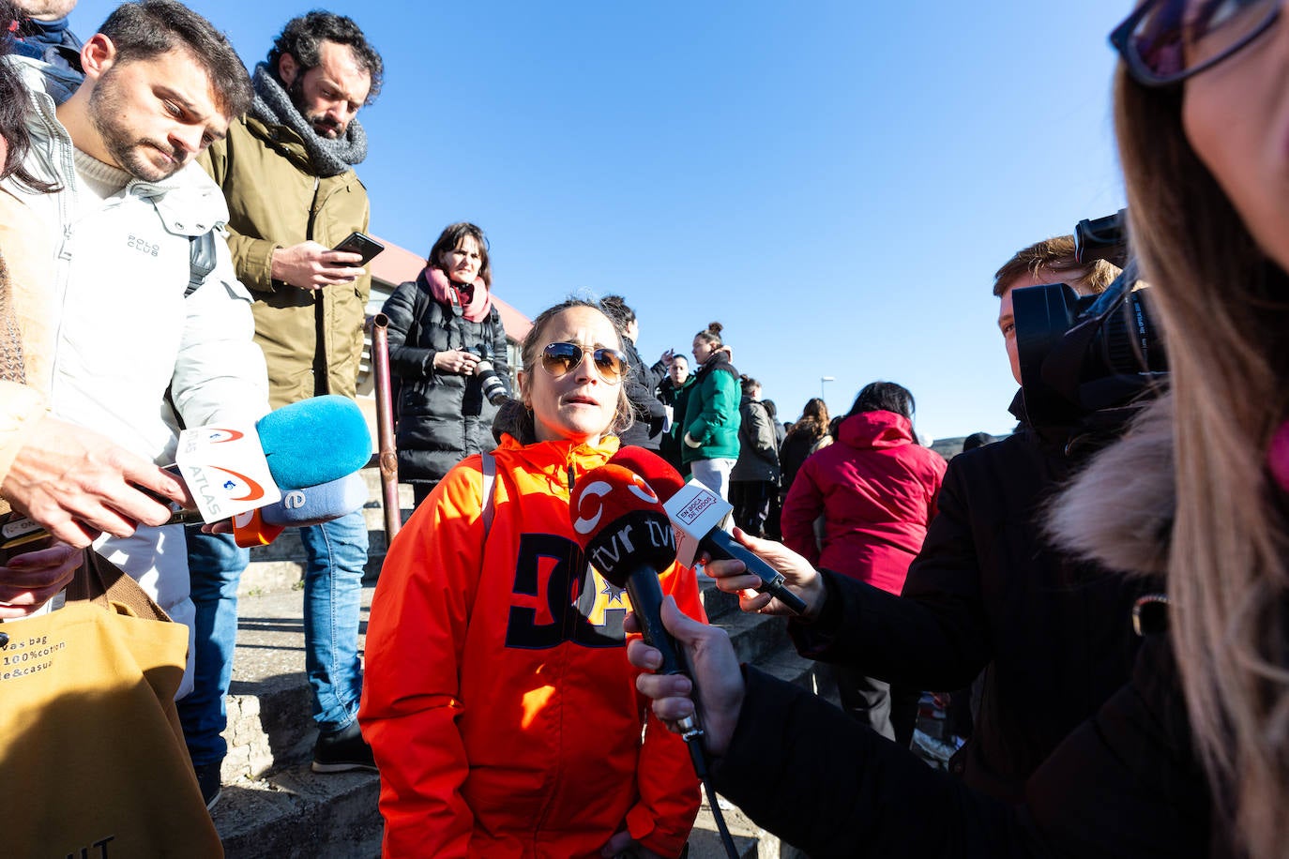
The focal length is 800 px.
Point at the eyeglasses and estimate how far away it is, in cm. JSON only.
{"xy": [574, 355], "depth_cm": 133.8}
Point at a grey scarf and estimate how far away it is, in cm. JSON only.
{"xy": [295, 121], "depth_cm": 162.7}
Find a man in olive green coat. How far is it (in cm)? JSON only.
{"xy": [296, 347], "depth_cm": 161.7}
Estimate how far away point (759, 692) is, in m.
0.757
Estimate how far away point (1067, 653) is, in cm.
90.8
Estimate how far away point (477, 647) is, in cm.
112.9
